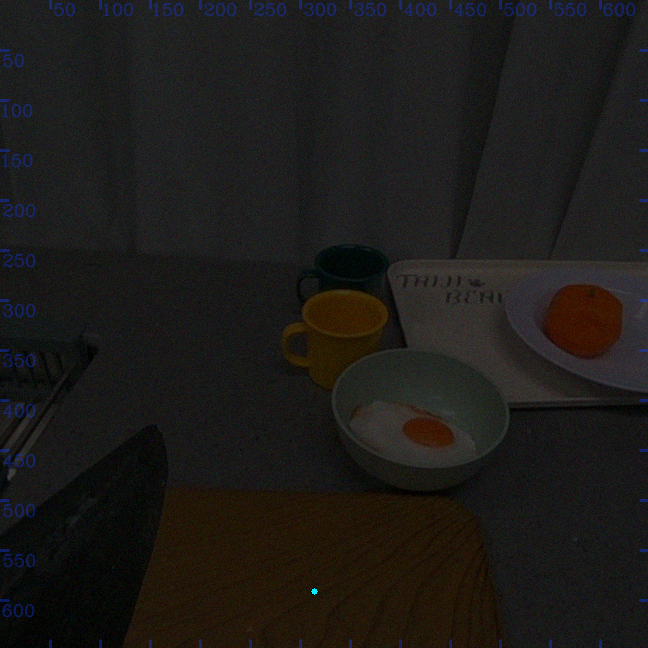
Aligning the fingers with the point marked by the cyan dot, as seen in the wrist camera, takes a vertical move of twenty-five centimetres down.
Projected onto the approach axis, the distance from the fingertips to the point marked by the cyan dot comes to sixteen centimetres.
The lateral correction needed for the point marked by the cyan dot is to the left.
